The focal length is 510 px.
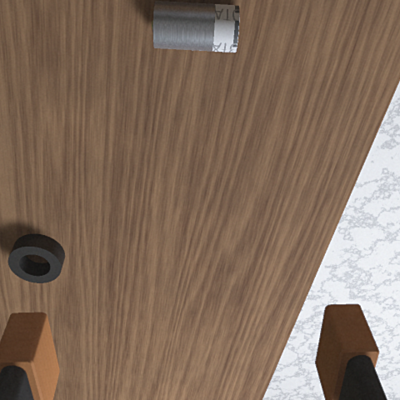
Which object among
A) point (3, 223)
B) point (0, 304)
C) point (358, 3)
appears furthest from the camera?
point (0, 304)

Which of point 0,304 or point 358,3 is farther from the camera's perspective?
point 0,304

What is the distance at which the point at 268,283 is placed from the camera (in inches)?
22.54

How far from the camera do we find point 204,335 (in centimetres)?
63.2

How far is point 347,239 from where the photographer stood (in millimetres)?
1369

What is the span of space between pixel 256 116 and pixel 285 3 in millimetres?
97

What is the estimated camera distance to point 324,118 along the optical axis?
0.44 m

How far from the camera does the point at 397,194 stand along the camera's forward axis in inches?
50.10

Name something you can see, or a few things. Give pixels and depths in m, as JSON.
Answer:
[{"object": "battery", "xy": [196, 25], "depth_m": 0.360}]

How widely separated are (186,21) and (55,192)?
0.724 feet

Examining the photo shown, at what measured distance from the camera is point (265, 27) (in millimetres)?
392

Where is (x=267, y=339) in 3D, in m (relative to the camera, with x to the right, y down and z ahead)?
(0.084, 0.174, 0.636)

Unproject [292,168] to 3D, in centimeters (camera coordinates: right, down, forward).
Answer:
(8.5, -3.0, 47.4)

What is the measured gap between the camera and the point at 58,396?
0.72 metres

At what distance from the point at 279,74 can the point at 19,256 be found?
0.31m

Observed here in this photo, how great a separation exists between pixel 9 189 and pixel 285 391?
158.6 cm

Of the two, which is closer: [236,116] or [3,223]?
[236,116]

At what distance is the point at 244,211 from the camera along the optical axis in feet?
1.67
